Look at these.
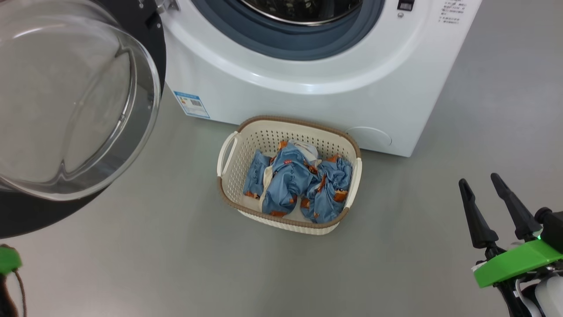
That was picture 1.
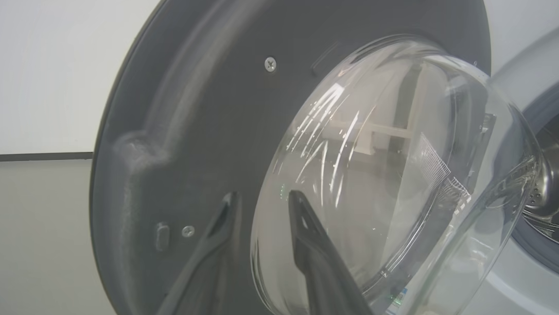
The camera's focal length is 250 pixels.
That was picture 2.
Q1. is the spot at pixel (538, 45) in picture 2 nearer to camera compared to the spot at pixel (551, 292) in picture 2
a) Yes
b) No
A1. a)

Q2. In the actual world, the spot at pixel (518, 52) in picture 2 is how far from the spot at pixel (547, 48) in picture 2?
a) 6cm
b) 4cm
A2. b)

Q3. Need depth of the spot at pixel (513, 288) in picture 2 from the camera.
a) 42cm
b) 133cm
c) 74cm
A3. a)

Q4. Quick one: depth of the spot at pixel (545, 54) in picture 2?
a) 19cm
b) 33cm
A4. b)

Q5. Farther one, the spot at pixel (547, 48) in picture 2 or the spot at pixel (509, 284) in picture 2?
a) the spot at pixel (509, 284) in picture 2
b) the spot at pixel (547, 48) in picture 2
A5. a)

